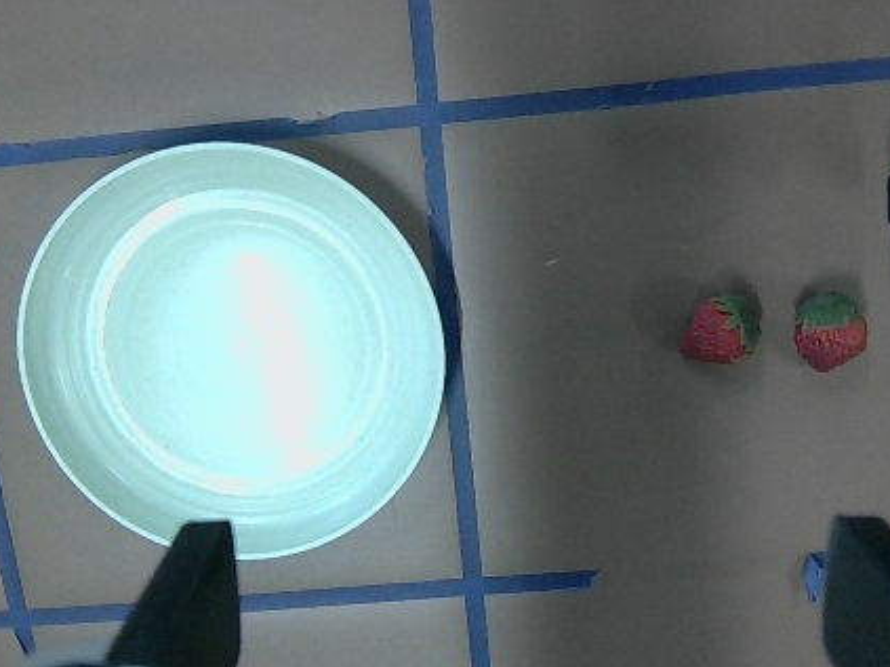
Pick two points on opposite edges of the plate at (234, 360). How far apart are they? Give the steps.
Actual span ≈ 19.4 cm
Opposite edges: (19, 310), (441, 386)
Span in pixels = √((441 - 19)² + (386 - 310)²) = 429 px
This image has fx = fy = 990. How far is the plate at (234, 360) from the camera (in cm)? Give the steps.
Distance from the camera = focal length · actual span / span in pixels = 990 · 19.4 / 429 = 44.8 cm
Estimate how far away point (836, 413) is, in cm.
47.0
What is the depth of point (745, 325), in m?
0.44
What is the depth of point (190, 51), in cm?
43.8
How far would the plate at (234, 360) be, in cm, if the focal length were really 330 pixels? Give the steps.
Distance from the camera = focal length · actual span / span in pixels = 330 · 19.4 / 429 = 14.9 cm
